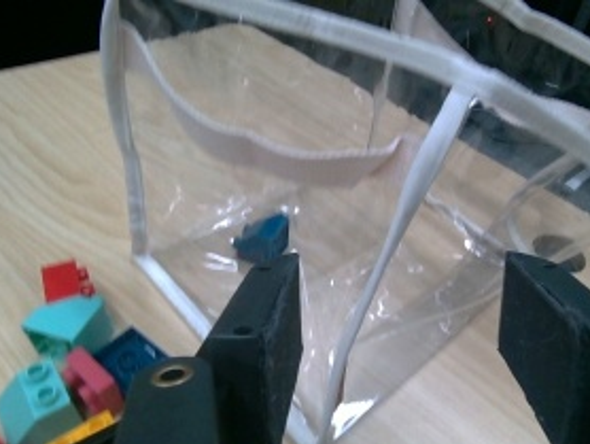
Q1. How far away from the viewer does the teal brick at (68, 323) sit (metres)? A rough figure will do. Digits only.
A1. 0.26

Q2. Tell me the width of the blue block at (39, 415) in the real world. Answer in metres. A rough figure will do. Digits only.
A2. 0.04

